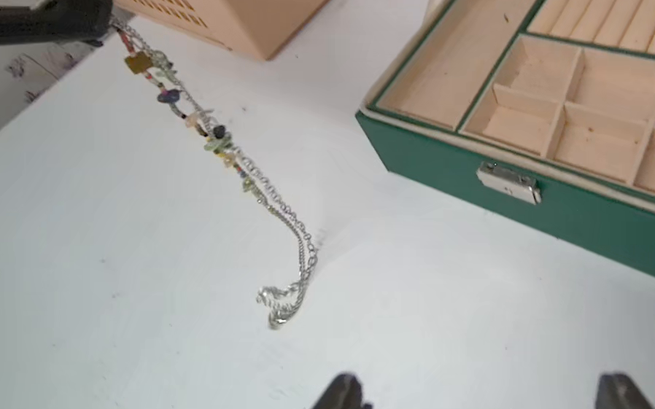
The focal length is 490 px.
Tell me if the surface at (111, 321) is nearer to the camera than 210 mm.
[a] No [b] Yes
[a]
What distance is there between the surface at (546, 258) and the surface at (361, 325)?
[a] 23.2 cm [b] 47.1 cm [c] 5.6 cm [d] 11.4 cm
[d]
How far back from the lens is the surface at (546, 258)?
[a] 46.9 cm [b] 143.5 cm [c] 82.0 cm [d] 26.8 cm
[d]
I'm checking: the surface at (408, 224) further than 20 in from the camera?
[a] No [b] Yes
[a]
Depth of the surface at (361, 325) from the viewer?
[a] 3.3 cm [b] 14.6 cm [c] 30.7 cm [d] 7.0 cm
[c]
